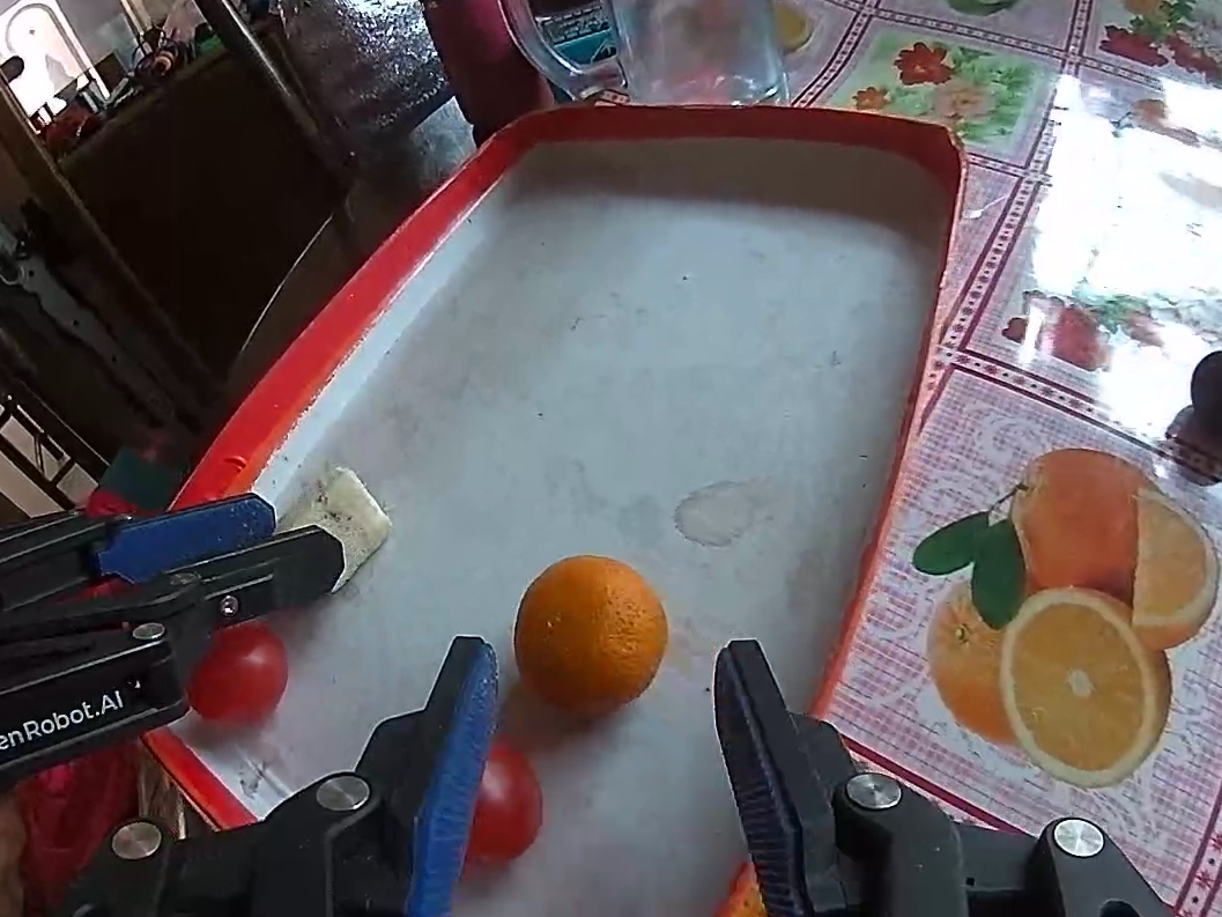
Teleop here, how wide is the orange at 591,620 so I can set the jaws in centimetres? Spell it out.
three centimetres
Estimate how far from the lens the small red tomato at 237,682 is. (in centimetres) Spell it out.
seventeen centimetres
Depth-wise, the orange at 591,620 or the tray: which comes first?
the orange
